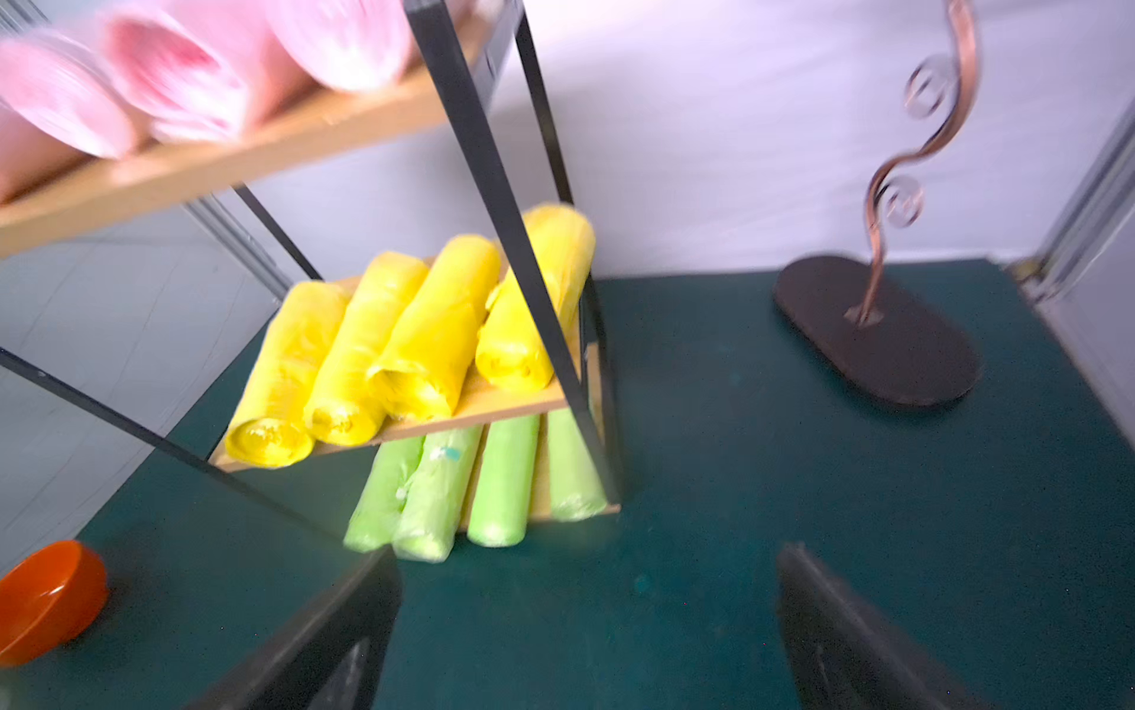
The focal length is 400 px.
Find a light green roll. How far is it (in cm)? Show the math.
Pixel: (439, 481)
Endpoints: (408, 482), (463, 497)
Apparent size = √((463 − 408)² + (497 − 482)²) = 57 px
Physical size ≈ 5.4 cm
Depth = focal length × physical size ÷ apparent size = 400 × 5.4 ÷ 57 = 37.9 cm
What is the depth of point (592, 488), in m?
0.361
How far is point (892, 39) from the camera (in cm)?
35.4
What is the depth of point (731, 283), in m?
0.533
